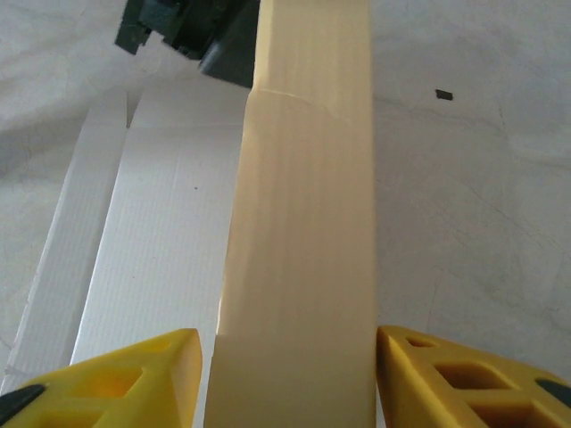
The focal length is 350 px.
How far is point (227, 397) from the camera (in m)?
0.076
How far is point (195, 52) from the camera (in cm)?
17.1
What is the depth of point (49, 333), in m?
0.245
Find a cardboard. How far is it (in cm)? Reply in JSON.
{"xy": [294, 357], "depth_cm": 8.0}
